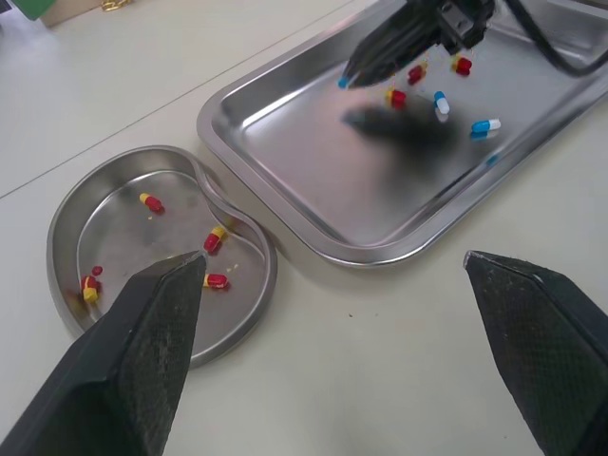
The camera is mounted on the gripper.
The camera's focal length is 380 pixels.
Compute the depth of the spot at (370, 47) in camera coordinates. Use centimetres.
26.4 centimetres

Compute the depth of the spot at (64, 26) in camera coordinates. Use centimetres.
47.7 centimetres

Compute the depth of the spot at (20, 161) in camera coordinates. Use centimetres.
32.6 centimetres

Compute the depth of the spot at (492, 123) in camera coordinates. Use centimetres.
26.3 centimetres

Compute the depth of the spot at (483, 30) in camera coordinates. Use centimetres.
23.0 centimetres

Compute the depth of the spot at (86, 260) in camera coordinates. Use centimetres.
25.0 centimetres

